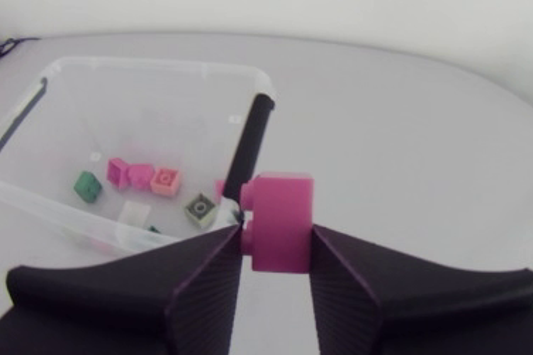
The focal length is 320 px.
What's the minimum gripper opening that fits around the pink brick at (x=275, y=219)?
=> 21 millimeters
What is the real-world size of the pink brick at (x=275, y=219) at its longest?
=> 33 millimeters
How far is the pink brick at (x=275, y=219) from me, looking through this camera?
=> 105 millimeters
